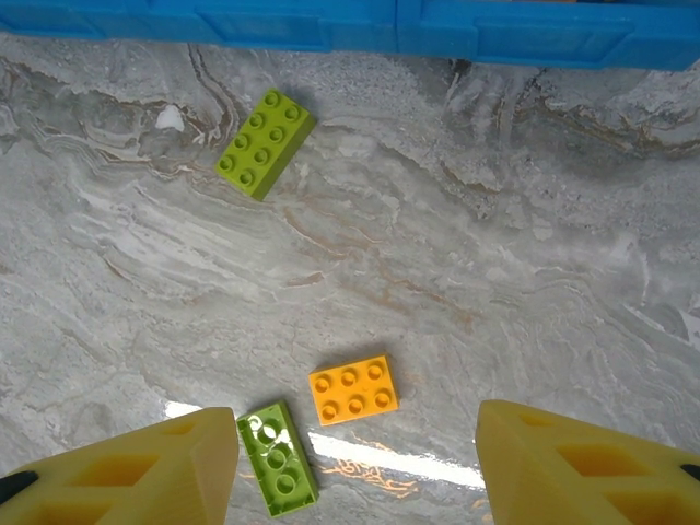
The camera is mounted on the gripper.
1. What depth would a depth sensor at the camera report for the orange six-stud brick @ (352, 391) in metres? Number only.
0.249
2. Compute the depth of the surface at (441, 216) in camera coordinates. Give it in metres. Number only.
0.264
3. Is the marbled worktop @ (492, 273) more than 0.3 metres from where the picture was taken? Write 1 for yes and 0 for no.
0
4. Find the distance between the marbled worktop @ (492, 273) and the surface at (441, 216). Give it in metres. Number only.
0.047
